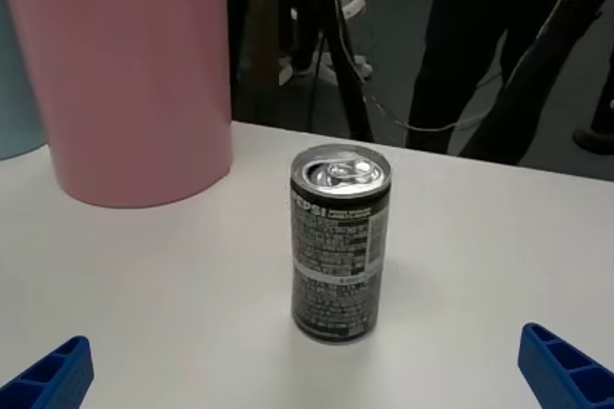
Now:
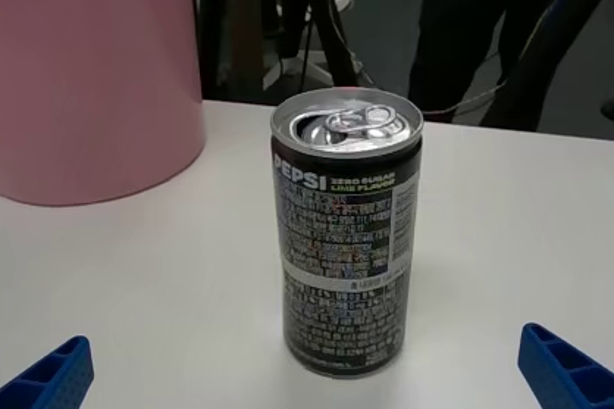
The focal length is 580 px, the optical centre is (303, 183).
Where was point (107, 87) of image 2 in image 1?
[164, 120]
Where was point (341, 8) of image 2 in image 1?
[353, 14]
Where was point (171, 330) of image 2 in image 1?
[210, 305]
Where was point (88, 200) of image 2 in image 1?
[142, 204]
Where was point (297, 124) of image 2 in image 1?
[308, 169]
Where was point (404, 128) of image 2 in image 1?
[380, 176]
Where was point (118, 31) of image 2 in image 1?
[175, 79]
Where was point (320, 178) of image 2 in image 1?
[322, 209]
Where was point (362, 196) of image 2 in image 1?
[348, 222]
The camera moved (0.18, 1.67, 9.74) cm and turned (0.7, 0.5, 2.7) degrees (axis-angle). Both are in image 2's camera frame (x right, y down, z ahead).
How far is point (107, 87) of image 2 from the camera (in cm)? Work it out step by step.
In image 1: (164, 120)
Lens distortion: small
Corrected for the turn = (164, 120) rotated by (-0.7, -0.5, -2.7) degrees = (156, 134)
Parallax in x = 156 - 107 = 49 px
Pixels from centre = 156 - 303 = -147 px
Depth = (focal length * move right - pixels from centre * move ahead) / parallax = (580 * 0.18 - (-147) * 9.74) / 49 = (104.4 - (-1431.78)) / 49 = 1536.18 / 49 = 31.4 cm
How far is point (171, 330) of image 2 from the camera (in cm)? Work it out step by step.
In image 1: (210, 305)
Lens distortion: small
Corrected for the turn = (210, 305) rotated by (-0.7, -0.5, -2.7) degrees = (211, 317)
Parallax in x = 211 - 171 = 40 px
Pixels from centre = 211 - 303 = -92 px
Depth = (focal length * move right - pixels from centre * move ahead) / parallax = (580 * 0.18 - (-92) * 9.74) / 40 = (104.4 - (-896.08)) / 40 = 1000.48 / 40 = 25.0 cm
